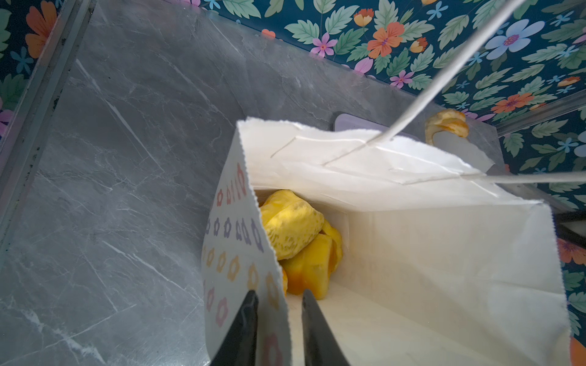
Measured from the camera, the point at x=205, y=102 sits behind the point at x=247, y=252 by 260 millimetres.
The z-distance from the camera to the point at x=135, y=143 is 313 millimetres.
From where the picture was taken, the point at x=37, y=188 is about 263 millimetres away.
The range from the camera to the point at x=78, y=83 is 305 millimetres.
